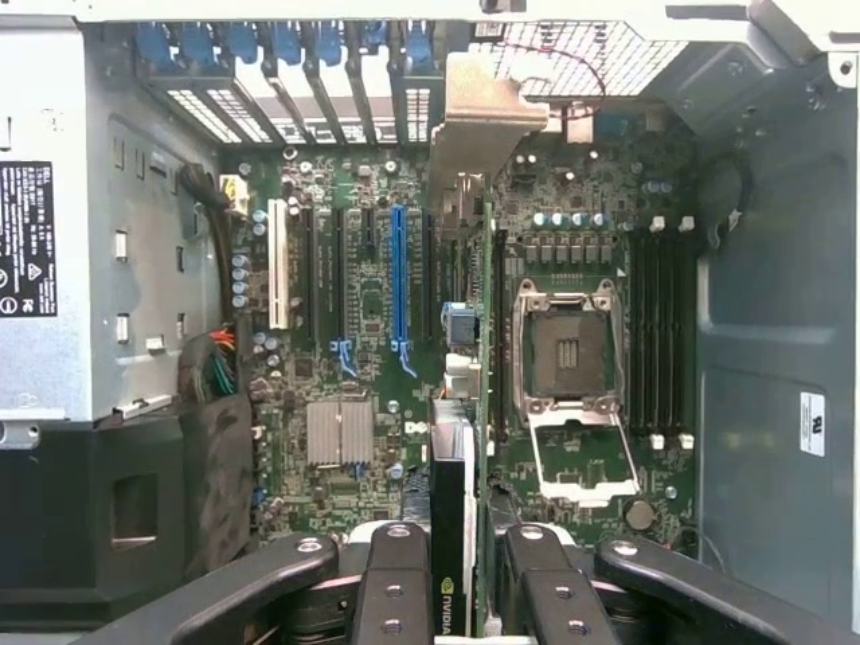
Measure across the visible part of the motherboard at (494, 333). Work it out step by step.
True size ≈ 30.4 cm
Endpoints: (251, 343), (690, 326)
Size in the image = sqrt((690 - 251)^2 + (343 - 326)^2) = 439 px
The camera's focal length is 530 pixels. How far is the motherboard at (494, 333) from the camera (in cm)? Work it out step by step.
Distance = focal length * true size / size in the image = 530 * 30.4 / 439 = 36.7 cm
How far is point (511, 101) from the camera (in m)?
0.12
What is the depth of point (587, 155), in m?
0.36
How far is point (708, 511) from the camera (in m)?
0.36
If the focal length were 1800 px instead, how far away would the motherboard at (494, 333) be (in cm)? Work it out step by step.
Distance = focal length * true size / size in the image = 1800 * 30.4 / 439 = 124.6 cm
